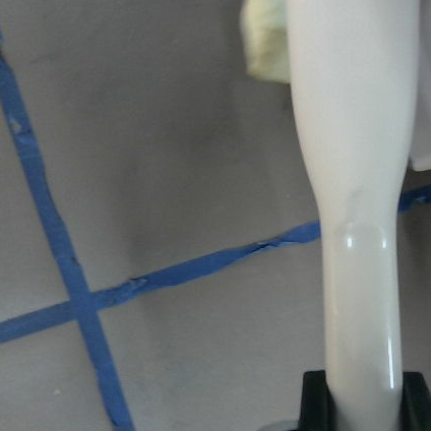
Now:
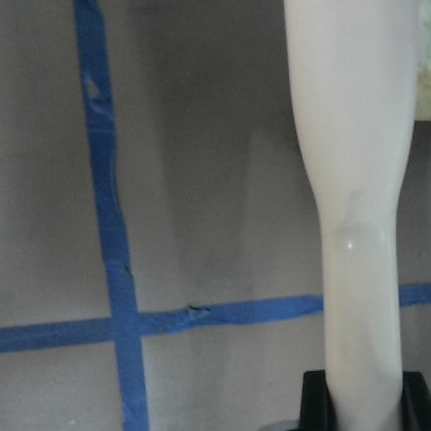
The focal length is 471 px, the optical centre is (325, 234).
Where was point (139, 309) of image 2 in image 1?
[91, 289]
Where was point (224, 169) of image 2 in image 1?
[131, 163]
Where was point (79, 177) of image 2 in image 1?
[21, 195]
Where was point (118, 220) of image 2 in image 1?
[58, 221]
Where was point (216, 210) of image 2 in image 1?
[133, 197]
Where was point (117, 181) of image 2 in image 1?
[50, 191]
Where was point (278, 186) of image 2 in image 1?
[178, 167]
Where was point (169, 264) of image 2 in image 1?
[106, 248]
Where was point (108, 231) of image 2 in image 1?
[52, 232]
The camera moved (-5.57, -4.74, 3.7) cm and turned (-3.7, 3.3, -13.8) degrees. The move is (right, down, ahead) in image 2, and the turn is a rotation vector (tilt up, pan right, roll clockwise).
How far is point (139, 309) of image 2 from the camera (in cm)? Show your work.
In image 1: (91, 289)
Lens distortion: small
With the camera's turn undone = (91, 289) rotated by (3.7, -3.3, 13.8) degrees = (54, 198)
Parallax in y = 198 − 309 = -111 px
Pixels from centre = 198 − 234 = -36 px
Depth = (focal length × move down − pixels from centre × move ahead) ÷ parallax = (471 × (-4.74) − (-36) × 3.7) ÷ (-111) = (-2232.54 − (-133.2)) ÷ (-111) = -2099.34 ÷ (-111) = 18.9 cm
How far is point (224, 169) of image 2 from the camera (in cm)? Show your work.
In image 1: (131, 163)
Lens distortion: small
With the camera's turn undone = (131, 163) rotated by (3.7, -3.3, 13.8) degrees = (123, 80)
Parallax in x = 123 − 224 = -101 px
Pixels from centre = 123 − 325 = -202 px
Depth = (focal length × move right − pixels from centre × move ahead) ÷ parallax = (471 × (-5.57) − (-202) × 3.7) ÷ (-101) = (-2623.47 − (-747.4)) ÷ (-101) = -1876.07 ÷ (-101) = 18.6 cm
